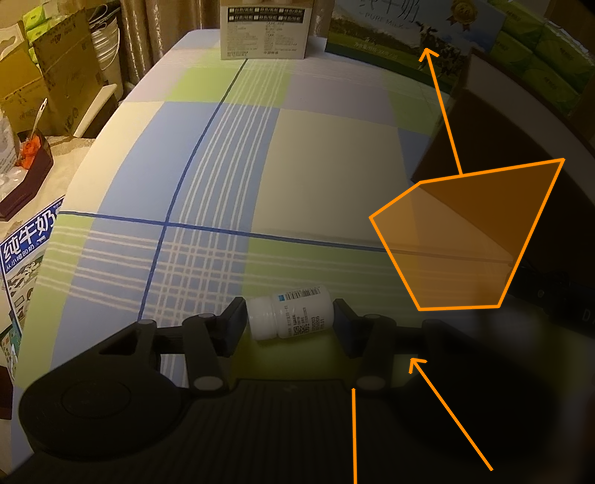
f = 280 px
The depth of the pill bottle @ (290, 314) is 5.5 inches.
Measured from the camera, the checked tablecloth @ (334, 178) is 10.1 inches away.
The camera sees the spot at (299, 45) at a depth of 13.8 inches.
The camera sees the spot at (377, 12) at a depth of 12.3 inches.
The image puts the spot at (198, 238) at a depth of 8.3 inches.
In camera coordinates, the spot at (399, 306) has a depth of 7.9 inches.
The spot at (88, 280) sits 7.1 inches from the camera.
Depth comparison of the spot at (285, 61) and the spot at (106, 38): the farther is the spot at (106, 38).
